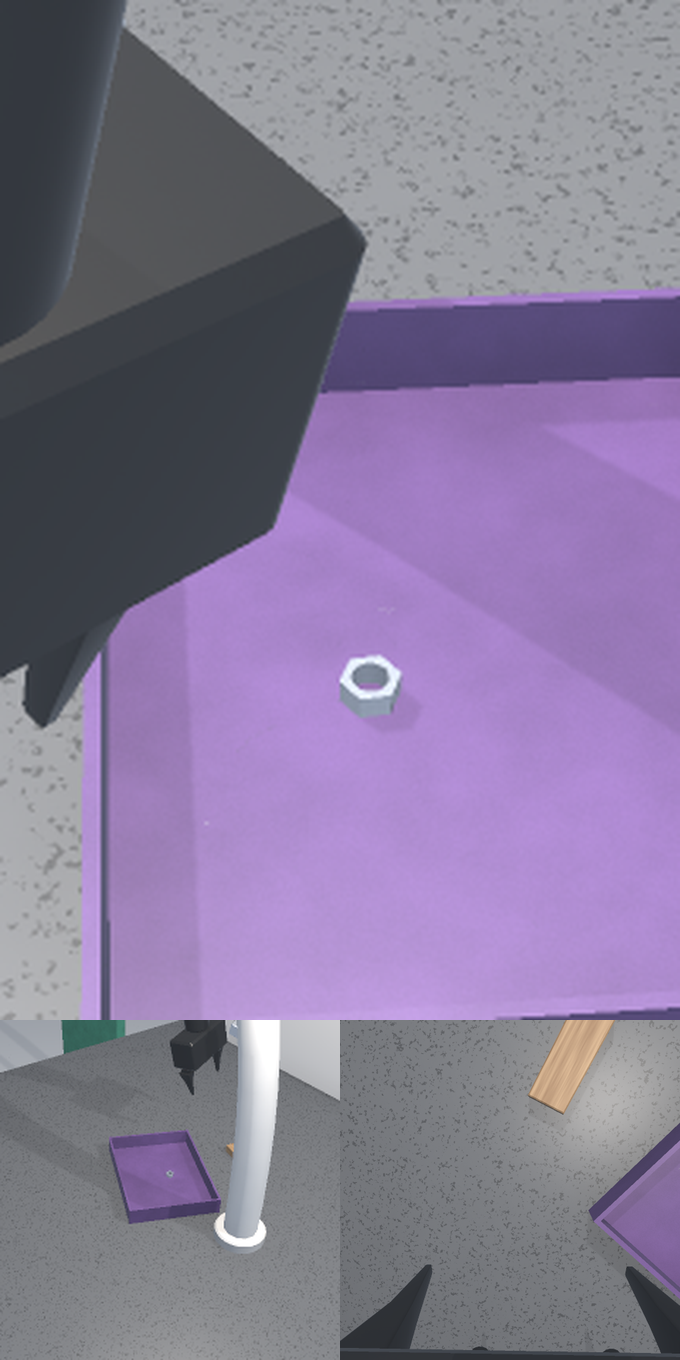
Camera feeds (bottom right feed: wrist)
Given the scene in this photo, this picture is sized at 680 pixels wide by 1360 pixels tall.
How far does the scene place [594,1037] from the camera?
212mm

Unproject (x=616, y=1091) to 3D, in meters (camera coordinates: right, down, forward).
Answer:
(0.085, -0.079, 0.233)

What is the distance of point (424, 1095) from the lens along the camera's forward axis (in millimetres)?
254

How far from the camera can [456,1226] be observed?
0.905 feet

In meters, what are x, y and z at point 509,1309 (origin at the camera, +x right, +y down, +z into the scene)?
(-0.001, 0.119, 0.287)

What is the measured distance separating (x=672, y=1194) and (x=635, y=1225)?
0.04m

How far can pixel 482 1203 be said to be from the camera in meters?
0.27

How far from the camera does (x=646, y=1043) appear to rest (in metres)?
0.22

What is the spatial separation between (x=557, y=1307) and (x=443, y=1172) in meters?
0.17

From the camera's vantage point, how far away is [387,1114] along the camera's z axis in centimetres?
26.2

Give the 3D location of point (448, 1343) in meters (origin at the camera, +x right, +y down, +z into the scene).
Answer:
(-0.066, 0.165, 0.306)

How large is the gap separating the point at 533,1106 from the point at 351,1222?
215mm

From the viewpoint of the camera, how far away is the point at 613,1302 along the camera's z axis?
10.65 inches

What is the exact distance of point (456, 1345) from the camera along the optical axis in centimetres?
30.5

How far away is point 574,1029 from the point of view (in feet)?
0.70
